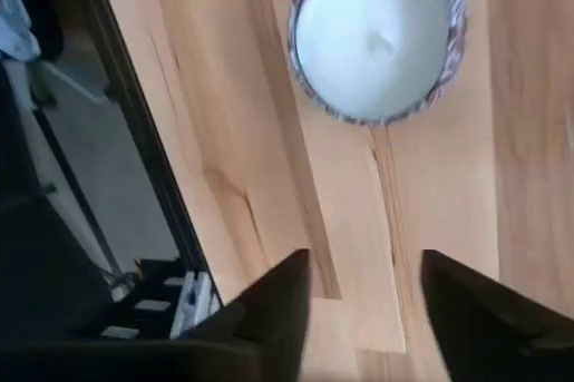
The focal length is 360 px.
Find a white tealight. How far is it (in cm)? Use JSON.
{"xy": [371, 42], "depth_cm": 12.3}
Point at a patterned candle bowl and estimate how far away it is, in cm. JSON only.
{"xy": [456, 46], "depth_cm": 12.0}
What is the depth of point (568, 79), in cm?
13.6
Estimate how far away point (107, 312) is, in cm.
39.4
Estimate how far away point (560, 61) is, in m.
0.135
